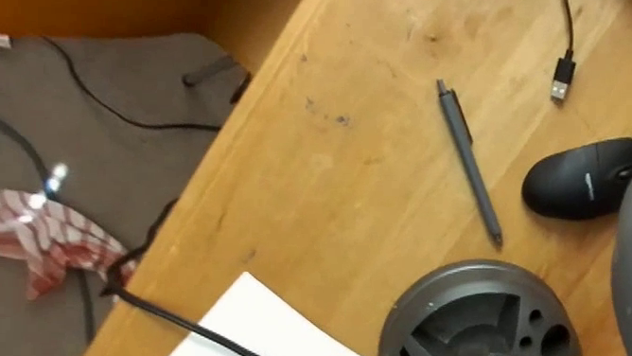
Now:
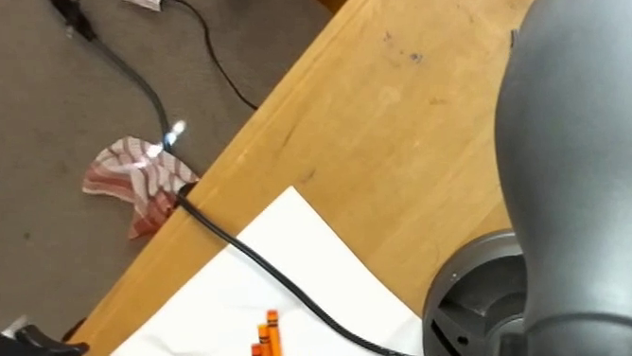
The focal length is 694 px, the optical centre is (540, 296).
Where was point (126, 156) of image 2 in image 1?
[6, 212]
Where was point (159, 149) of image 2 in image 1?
[42, 198]
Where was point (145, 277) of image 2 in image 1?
out of view
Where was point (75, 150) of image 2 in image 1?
out of view
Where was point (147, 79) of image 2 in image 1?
[11, 124]
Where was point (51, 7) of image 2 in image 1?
out of view
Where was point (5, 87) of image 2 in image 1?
out of view
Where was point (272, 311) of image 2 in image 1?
out of view
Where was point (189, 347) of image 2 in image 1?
out of view
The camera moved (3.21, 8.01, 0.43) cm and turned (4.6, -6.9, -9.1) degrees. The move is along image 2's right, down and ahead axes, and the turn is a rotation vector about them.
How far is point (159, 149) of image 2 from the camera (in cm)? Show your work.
Match in image 1: (42, 198)
Lens distortion: small
Corrected for the turn = (42, 198) rotated by (-4.6, 6.9, 9.1) degrees = (179, 194)
Shift in y = 194 − 149 = 45 px
Pixels from centre = 194 − 296 = -102 px
Depth = (focal length × move down − pixels from centre × move ahead) / shift = (694 × 8.01 − (-102) × 0.43) / 45 = (5558.94 − (-43.86)) / 45 = 5602.8 / 45 = 124.5 cm
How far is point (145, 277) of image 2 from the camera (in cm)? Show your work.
Match in image 1: out of view, so can't triangulate
Depth ≈ 57.8 cm
